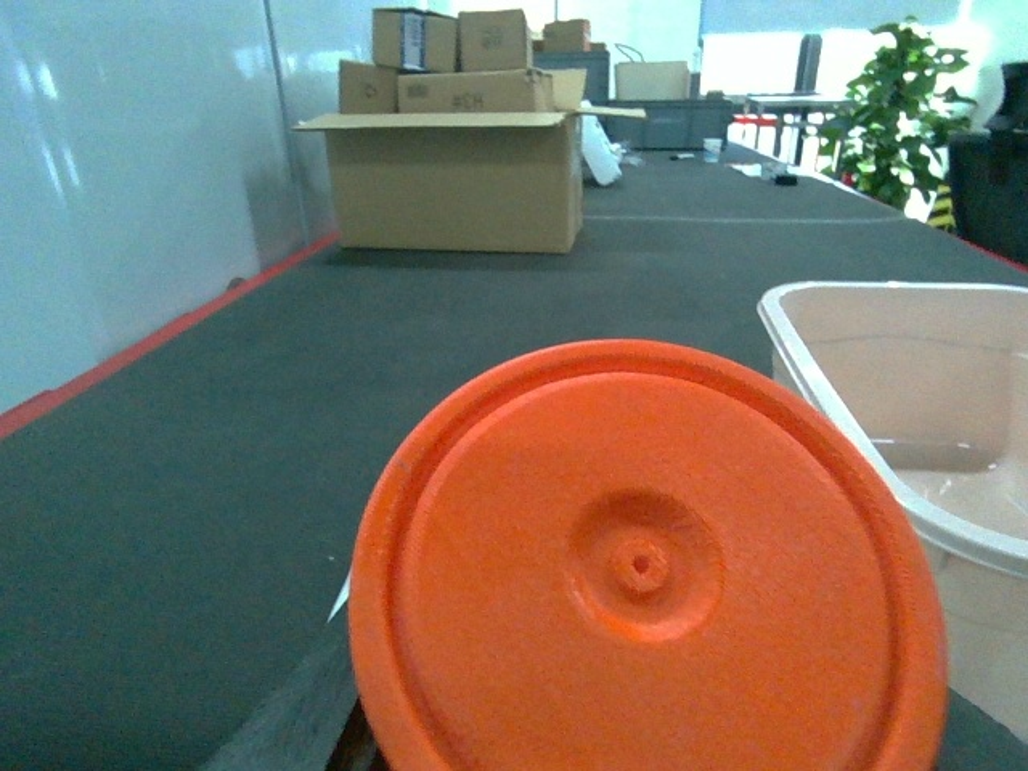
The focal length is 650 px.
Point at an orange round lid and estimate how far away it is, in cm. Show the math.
Location: (630, 561)
Endpoints: (355, 555), (922, 555)
Size in pixels = 922 − 355 = 567 px
Real size ≈ 5.7 cm
Depth = focal length × real size ÷ size in pixels = 650 × 5.7 ÷ 567 = 6.5 cm
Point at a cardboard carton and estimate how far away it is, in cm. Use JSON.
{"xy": [365, 84], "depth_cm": 117.8}
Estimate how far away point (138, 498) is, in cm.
53.8
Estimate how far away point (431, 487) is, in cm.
6.6
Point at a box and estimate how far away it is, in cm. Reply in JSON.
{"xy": [493, 36], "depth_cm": 112.3}
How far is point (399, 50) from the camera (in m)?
1.127
